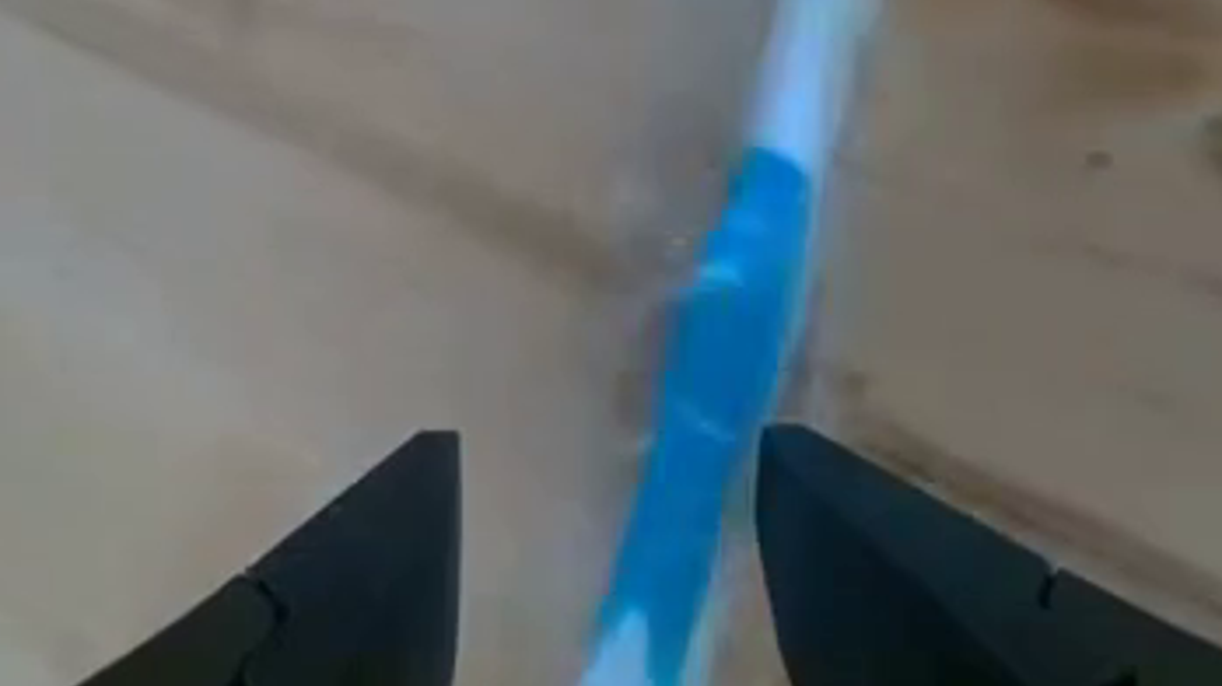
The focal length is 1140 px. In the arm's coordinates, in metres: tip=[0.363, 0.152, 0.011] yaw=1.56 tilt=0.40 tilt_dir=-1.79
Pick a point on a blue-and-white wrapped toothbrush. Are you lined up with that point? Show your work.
Blue-and-white wrapped toothbrush: at (726, 348)
Spot straight below the gripper: (674, 403)
Offset right in the image: about 0.005 m
Offset up in the image: about 0.007 m
Image right, in the arm's axes = (cos(yaw), sin(yaw)) = (cos(1.56), sin(1.56)) = (0.011, 1.000)
Image up, in the arm's axes = (-sin(yaw), cos(yaw)) = (-1.000, 0.011)
Move = offset right * image right + offset up * image up = 0.005 * (0.011, 1.000) + 0.007 * (-1.000, 0.011) = (-0.007, 0.005) m
Target = tip + move = (0.363, 0.152) + (-0.007, 0.005) = (0.356, 0.157) m
Length of the move = sqrt((-0.007)^2 + 0.005^2) = 0.009 m
Lined up (within 0.02 m)? 0.009 < 0.02, so yes
